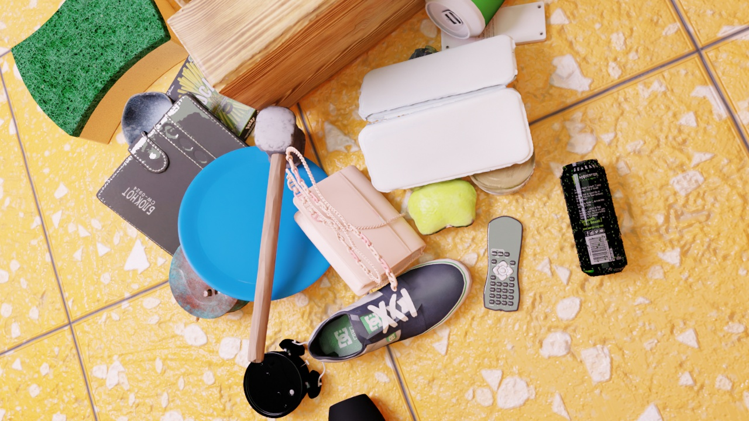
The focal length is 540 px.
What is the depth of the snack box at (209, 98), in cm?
82.0
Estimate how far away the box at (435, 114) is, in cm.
66.9
